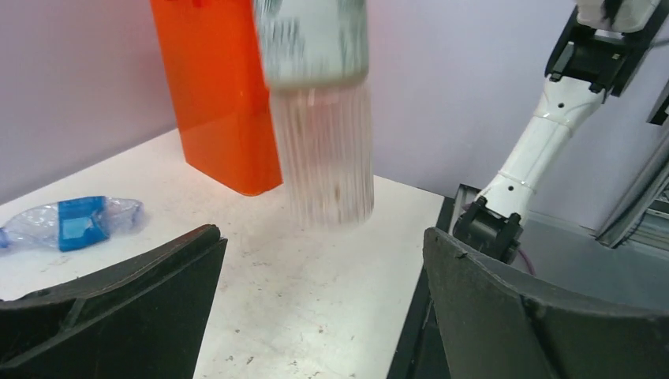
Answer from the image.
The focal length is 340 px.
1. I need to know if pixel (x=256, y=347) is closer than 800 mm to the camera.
yes
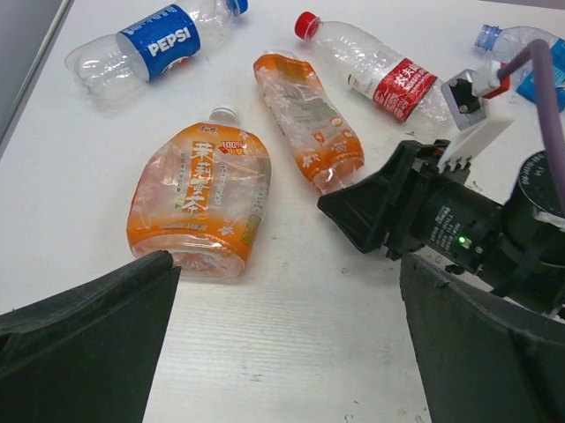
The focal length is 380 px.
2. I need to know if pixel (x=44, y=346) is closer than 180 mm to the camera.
yes
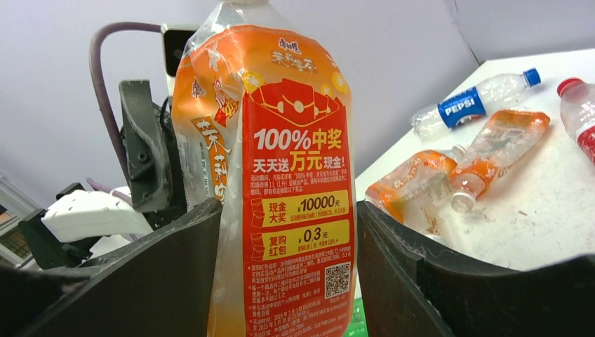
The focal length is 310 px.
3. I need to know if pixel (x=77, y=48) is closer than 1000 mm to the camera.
yes
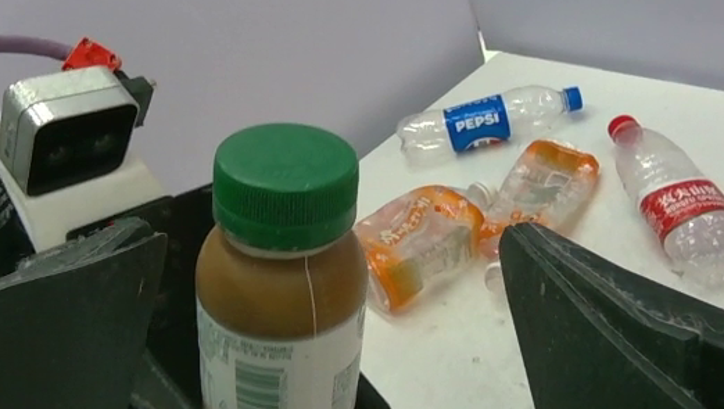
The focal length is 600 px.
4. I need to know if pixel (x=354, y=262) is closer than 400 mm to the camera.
yes
